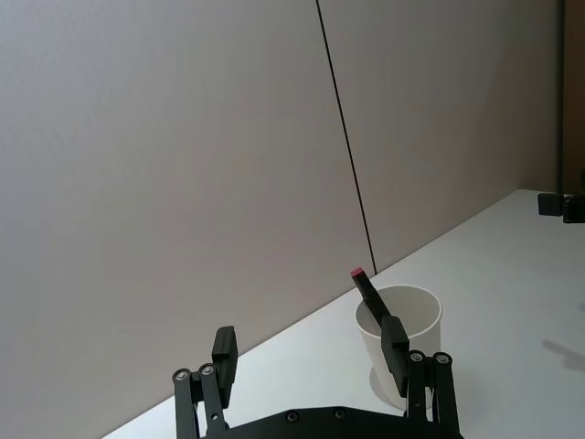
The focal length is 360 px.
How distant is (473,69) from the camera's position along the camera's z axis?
2.144 feet

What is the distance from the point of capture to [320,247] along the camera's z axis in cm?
57.0

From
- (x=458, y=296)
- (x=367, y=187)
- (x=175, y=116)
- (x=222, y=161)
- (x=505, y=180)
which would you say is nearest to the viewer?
(x=175, y=116)

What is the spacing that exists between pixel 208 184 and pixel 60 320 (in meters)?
0.233

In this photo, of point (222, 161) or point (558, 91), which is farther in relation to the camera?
point (558, 91)

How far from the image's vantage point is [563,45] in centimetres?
74.9

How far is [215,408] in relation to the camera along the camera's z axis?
145 millimetres

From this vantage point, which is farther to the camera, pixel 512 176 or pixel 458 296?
pixel 512 176

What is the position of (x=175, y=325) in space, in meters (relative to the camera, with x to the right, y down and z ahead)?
(-0.159, 0.148, 0.479)

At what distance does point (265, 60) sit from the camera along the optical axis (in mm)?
473

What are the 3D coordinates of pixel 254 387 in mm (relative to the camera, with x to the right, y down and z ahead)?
(-51, 222, 461)

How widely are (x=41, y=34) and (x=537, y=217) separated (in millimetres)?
806

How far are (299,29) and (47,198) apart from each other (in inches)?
14.66

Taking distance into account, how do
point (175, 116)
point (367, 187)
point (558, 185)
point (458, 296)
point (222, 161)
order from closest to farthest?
point (175, 116)
point (222, 161)
point (458, 296)
point (367, 187)
point (558, 185)

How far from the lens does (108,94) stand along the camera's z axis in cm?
39.3

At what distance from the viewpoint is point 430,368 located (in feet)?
0.511

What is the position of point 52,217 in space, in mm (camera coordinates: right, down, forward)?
(-263, 3, 388)

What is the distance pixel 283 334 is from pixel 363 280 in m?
0.215

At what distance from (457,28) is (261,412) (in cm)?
66.7

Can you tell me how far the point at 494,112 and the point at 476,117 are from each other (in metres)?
0.054

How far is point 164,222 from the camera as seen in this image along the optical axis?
0.449 metres

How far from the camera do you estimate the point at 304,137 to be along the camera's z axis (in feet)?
1.711

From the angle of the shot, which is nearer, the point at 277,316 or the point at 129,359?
the point at 129,359
